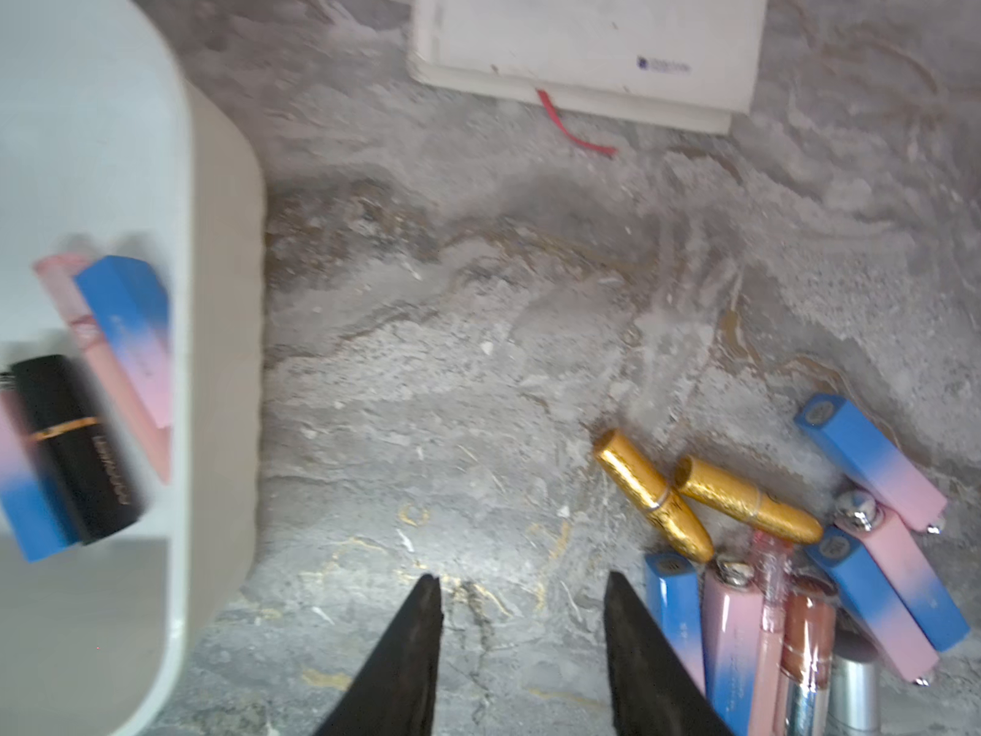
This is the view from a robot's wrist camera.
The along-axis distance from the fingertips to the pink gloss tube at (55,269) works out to 11cm.
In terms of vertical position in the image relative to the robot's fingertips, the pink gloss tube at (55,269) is further up.
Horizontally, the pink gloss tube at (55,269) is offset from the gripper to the left.
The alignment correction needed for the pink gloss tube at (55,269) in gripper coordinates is 20cm to the left and 4cm up.
